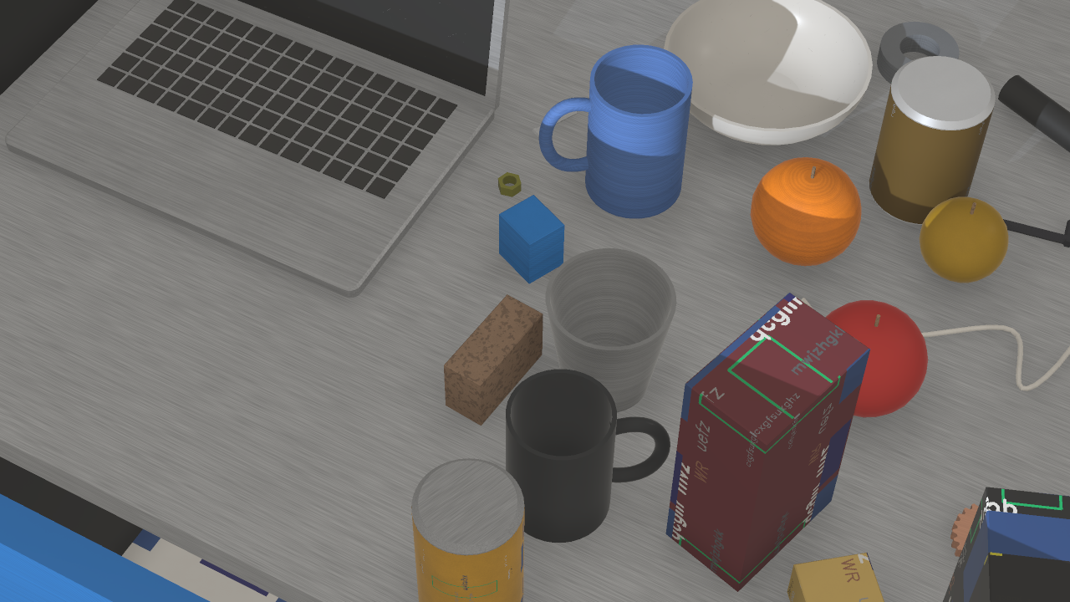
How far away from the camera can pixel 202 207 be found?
4.401ft

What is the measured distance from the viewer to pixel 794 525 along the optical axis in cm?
116.7

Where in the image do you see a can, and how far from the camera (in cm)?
[930,136], 127.8 cm

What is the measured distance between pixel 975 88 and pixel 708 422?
0.39 m

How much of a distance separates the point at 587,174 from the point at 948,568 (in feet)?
1.31

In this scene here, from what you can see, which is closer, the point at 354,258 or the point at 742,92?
the point at 354,258

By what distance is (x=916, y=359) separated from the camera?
3.937 ft

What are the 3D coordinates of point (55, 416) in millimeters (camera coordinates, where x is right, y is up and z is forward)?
(-328, -79, 1237)

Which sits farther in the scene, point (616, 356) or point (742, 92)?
point (742, 92)

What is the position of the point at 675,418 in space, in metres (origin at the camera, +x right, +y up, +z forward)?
(0.097, -0.081, 1.242)

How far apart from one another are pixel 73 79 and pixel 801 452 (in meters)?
0.68

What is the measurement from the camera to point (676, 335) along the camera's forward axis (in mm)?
1287

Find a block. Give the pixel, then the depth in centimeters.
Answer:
(531,238), 128.1 centimeters

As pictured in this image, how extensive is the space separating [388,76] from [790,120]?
318mm

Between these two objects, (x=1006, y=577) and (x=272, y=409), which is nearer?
(x=1006, y=577)

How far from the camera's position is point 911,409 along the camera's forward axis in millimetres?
1249

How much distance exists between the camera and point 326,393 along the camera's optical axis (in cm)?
125.2

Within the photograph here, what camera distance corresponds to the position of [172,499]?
119.6 cm

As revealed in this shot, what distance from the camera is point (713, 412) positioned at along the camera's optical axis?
104.8 centimetres
